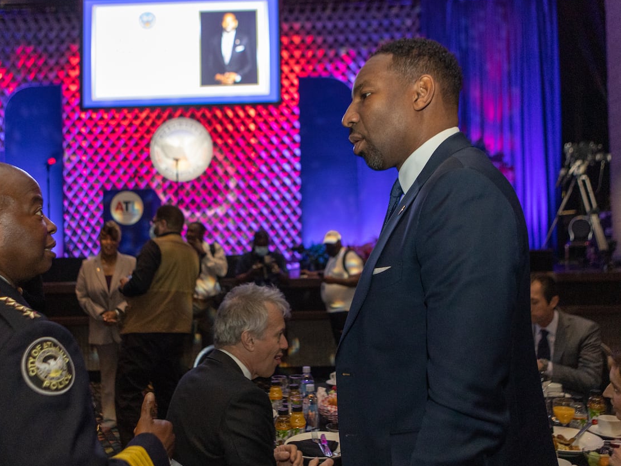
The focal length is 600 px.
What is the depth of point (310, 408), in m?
1.727
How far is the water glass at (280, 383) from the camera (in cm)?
203.5
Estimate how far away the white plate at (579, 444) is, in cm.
149.5
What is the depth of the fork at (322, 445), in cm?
150.4
